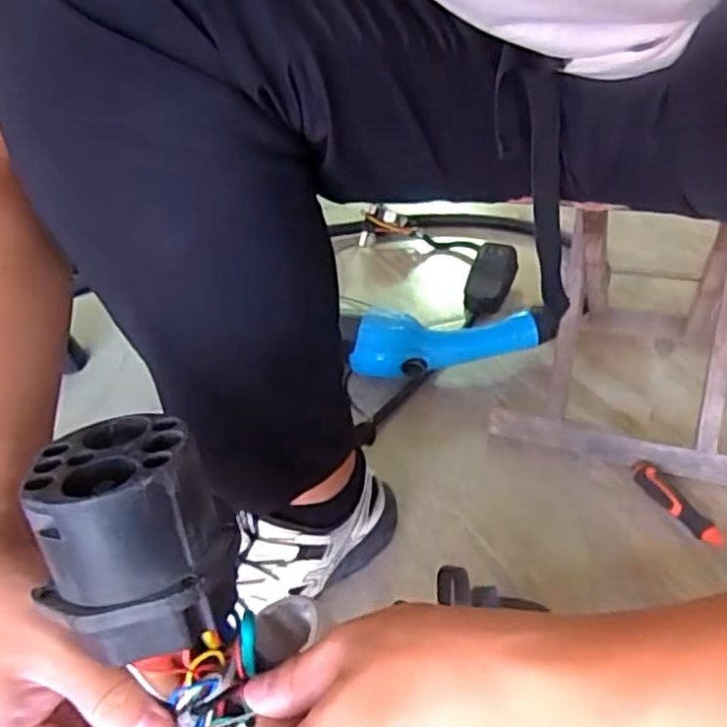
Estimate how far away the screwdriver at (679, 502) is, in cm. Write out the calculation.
Edge pixels: (637, 463), (720, 546)
Physical size parallel to the image plane ≈ 10.2 cm
Size in the image = √((720 - 637)² + (546 - 463)²) = 117 px
Focal length ≈ 690 px
Distance = focal length · physical size / size in the image = 690 · 10.2 / 117 = 60.2 cm
